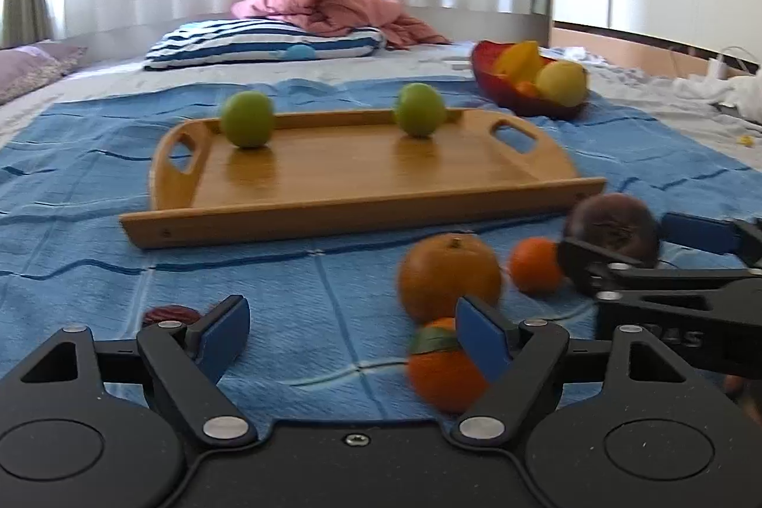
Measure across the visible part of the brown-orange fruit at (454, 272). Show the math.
Actual span ≈ 4.9 cm
Edge pixels: (398, 288), (496, 261)
Apparent span = sqrt((496 - 398)^2 + (288 - 261)^2) = 102 px
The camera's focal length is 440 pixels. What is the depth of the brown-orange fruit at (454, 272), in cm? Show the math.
Distance from the camera = focal length * actual span / apparent span = 440 * 4.9 / 102 = 21.1 cm
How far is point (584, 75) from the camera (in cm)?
58.7
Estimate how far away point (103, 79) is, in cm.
105.1
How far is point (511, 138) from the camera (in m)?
0.461
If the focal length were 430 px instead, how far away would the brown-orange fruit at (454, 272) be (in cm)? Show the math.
Distance from the camera = focal length * actual span / apparent span = 430 * 4.9 / 102 = 20.7 cm
